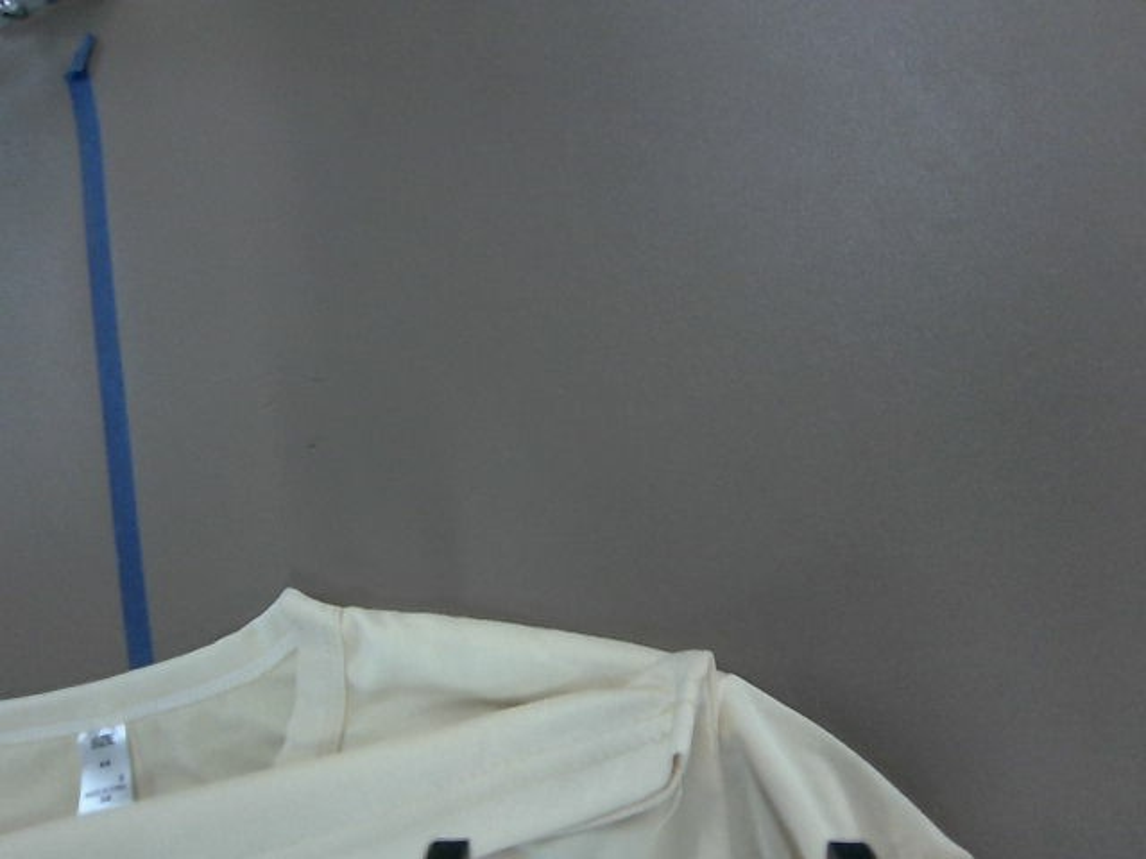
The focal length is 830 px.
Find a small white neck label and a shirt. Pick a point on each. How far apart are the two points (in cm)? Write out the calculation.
Small white neck label: at (104, 761), depth ≈ 27.3 cm
Shirt: at (328, 732), depth ≈ 25.3 cm
Offset across the image ≈ 8.2 cm
Depth offset = 27.3 − 25.3 = 2.0 cm
Straight-line distance = √(offset across the image² + depth offset²) = √(8.2² + 2.0²) = 8.4 cm
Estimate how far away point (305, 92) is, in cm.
28.4
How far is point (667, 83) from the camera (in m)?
0.251
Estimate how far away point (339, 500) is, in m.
0.264
